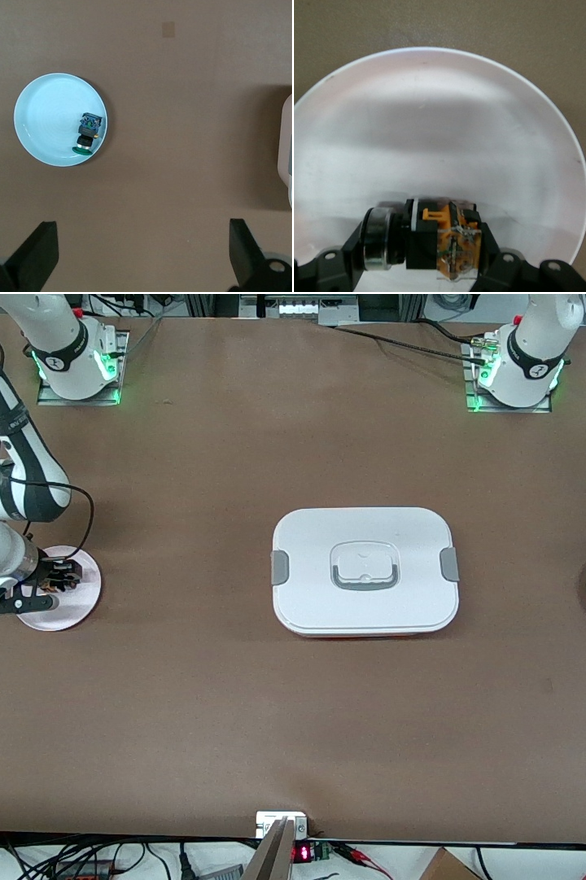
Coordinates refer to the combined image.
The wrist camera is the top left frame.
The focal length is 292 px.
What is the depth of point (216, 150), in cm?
58.6
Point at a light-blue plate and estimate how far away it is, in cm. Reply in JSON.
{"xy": [45, 130], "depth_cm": 58.9}
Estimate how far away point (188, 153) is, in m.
0.588
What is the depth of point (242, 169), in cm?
58.9
